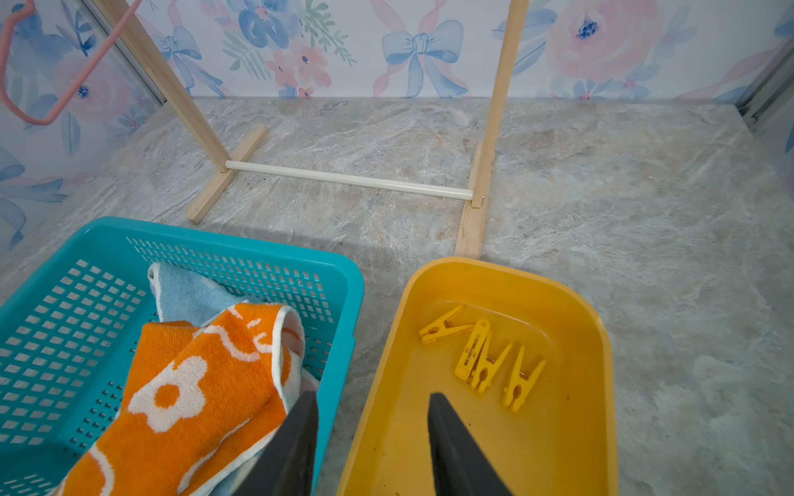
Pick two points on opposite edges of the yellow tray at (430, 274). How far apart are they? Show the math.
True span ≈ 17.6 cm
Opposite edges: (375, 376), (613, 376)
Span in pixels = 613 − 375 = 238 px
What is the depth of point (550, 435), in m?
0.242
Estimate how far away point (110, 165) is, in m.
0.589
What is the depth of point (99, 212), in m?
0.513
